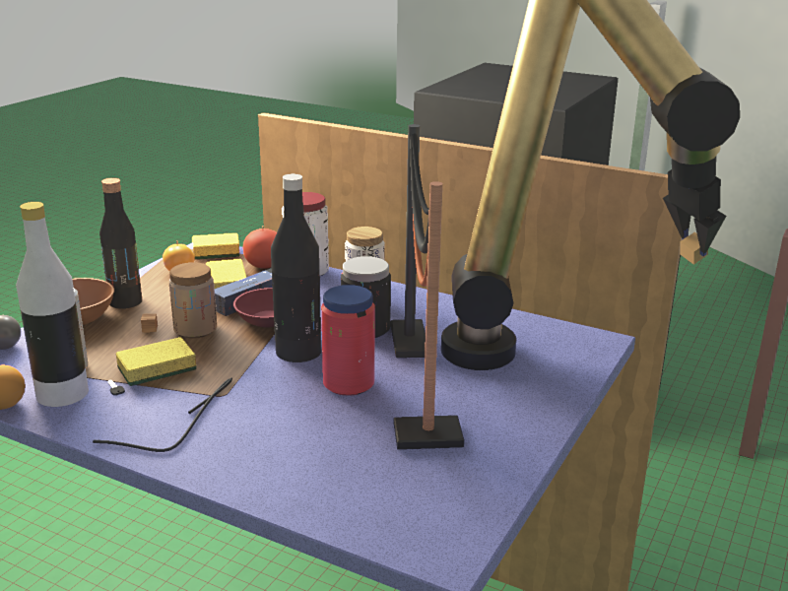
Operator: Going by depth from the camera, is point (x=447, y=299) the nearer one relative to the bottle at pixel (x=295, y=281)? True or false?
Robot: False.
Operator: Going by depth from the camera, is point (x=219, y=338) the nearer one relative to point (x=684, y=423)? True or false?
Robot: True.
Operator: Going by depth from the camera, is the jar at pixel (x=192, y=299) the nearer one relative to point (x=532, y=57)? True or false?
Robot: False.
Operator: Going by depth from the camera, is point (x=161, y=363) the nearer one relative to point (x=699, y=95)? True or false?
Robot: False.
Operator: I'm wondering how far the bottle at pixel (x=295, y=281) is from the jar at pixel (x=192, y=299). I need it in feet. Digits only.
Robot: 0.7
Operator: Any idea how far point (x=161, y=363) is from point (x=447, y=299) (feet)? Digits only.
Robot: 1.8
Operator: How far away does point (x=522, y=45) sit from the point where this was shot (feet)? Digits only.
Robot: 4.3
